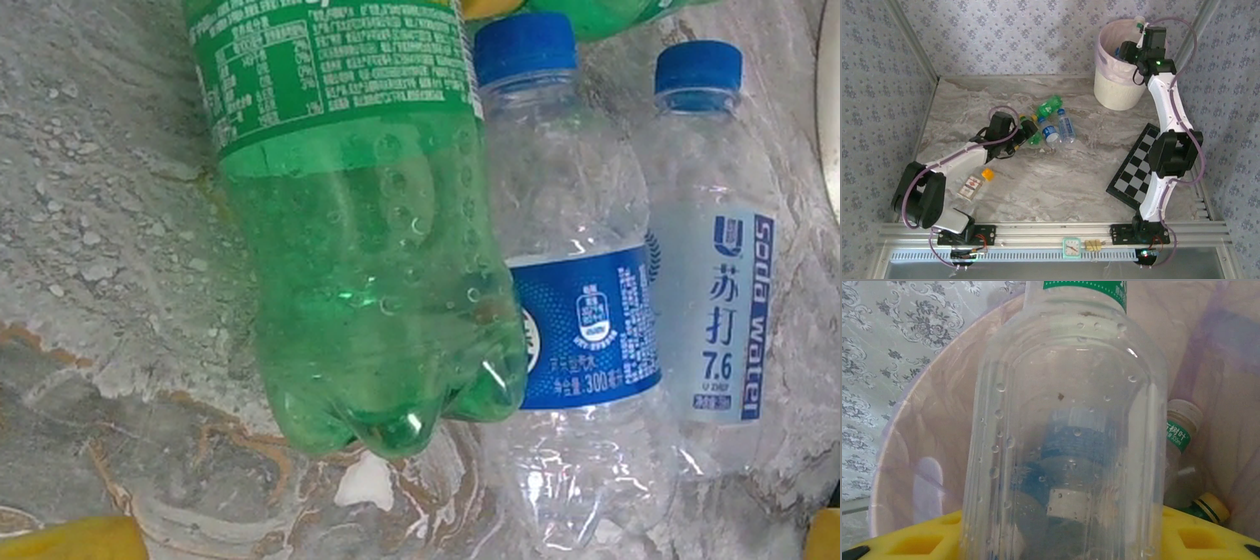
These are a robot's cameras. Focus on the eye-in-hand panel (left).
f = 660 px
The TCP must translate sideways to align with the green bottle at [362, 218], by 2.1 cm to the left.
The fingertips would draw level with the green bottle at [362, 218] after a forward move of 5.4 cm.
